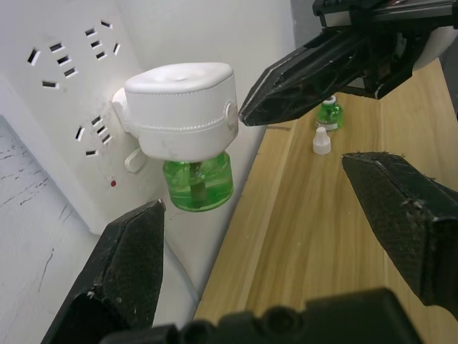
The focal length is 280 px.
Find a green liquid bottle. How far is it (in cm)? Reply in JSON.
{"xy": [198, 183], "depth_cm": 15.6}
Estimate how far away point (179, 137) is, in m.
0.13
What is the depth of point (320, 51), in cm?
13.6
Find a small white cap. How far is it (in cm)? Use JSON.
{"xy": [322, 140], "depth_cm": 36.7}
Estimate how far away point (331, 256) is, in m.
0.28
